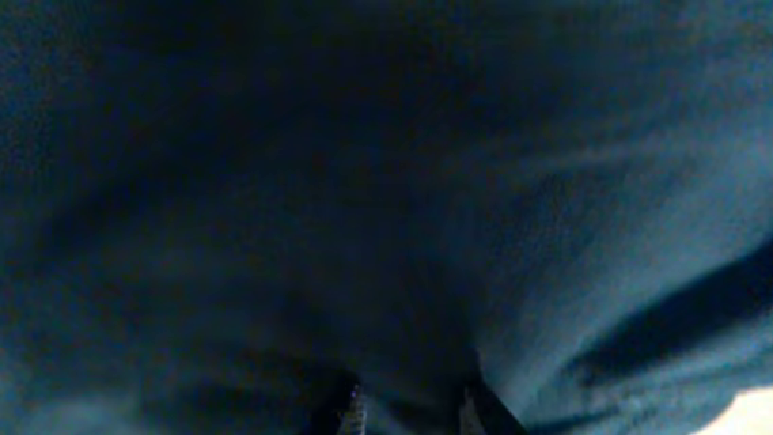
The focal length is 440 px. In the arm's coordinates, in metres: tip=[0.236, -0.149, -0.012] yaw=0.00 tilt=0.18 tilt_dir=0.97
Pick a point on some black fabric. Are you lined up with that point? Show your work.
Black fabric: at (413, 195)
Going straight down, the gripper lands at: (397, 395)
Offset right in the picture ≈ 0.003 m
Offset up in the picture ≈ 0.045 m
Picture right, in the arm's axes = (cos(yaw), sin(yaw)) = (cos(0.00), sin(0.00)) = (1.000, 0.000)
Picture up, in the arm's axes = (-sin(yaw), cos(yaw)) = (0.000, 1.000)
Move = offset right · picture right + offset up · picture up = 0.003 · (1.000, 0.000) + 0.045 · (0.000, 1.000) = (0.003, 0.045) m
New position = tip + move = (0.236, -0.149) + (0.003, 0.045) = (0.239, -0.104) m
Distance to move = √(0.003² + 0.045²) = 0.045 m
Lined up (within 0.02 m)? 0.045 ≥ 0.02, so no
